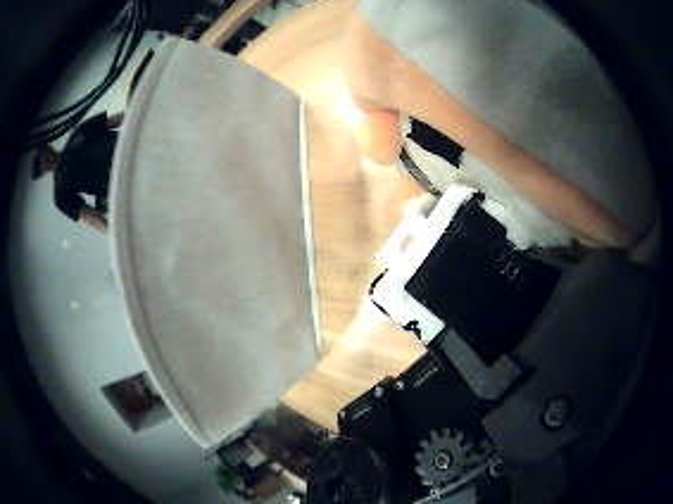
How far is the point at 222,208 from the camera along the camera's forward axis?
0.330 ft

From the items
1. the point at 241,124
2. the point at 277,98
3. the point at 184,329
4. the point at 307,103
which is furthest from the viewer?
the point at 307,103

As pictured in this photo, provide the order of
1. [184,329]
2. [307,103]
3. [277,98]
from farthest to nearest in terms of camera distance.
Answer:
[307,103], [277,98], [184,329]

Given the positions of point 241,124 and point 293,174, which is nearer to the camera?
point 241,124

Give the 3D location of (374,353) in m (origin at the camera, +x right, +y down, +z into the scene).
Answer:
(0.038, 0.100, 0.162)

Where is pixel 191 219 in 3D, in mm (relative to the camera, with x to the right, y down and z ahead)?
(-82, -18, 84)

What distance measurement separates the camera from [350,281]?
165 millimetres

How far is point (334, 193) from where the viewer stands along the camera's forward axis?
6.38 inches

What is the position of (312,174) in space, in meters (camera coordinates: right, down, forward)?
(-0.024, -0.078, 0.171)

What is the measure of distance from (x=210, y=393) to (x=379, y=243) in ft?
0.557

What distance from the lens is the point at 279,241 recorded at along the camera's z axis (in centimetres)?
14.6

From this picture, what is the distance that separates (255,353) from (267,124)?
0.187 m

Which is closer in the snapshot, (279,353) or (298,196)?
(279,353)

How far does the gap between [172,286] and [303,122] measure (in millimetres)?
190

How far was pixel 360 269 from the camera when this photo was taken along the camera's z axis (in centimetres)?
15.9

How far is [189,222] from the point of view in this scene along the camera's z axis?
0.082 m

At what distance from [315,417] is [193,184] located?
1.175 ft

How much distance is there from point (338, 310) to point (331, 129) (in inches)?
7.03

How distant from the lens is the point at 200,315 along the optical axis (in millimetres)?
88

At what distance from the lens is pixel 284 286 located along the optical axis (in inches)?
5.94

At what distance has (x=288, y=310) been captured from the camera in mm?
155

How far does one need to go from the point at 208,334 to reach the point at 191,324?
0.013 meters

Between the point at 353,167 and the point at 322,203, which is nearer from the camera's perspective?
the point at 353,167
